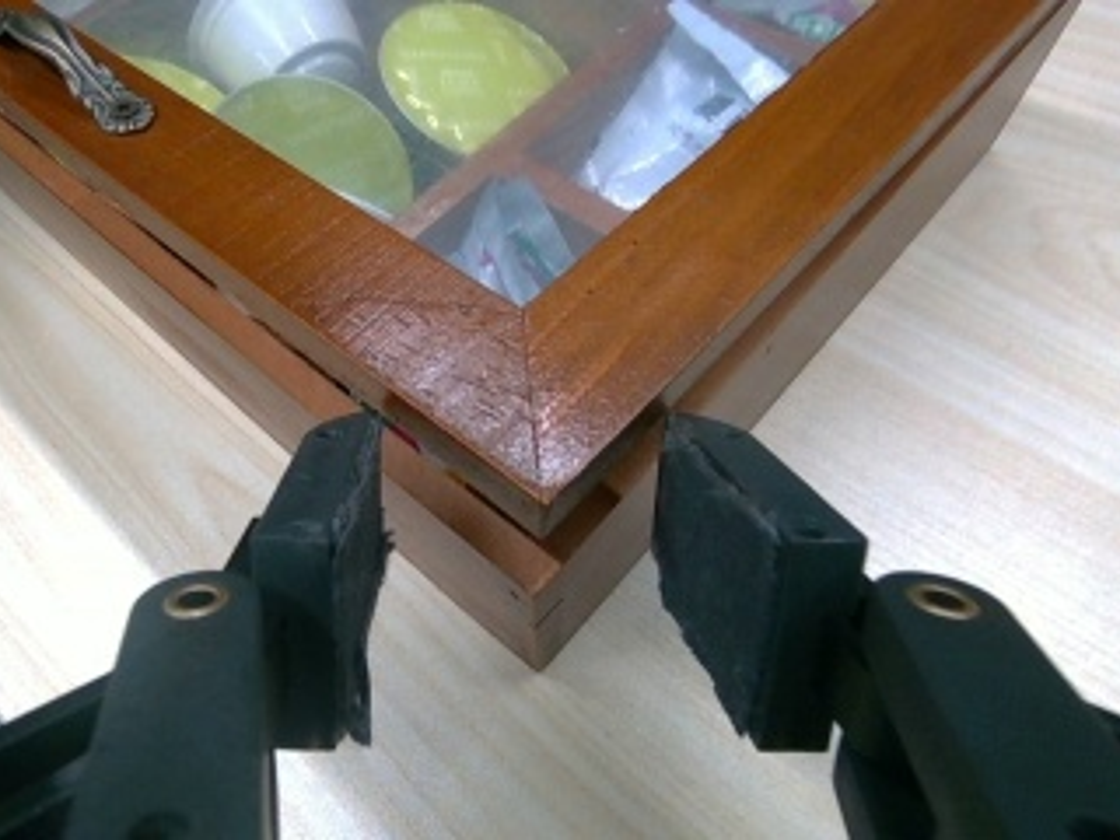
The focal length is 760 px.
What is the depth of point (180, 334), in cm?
18.1
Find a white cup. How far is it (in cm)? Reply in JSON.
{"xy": [257, 40], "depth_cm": 19.6}
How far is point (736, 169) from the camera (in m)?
0.113
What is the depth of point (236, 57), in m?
0.192
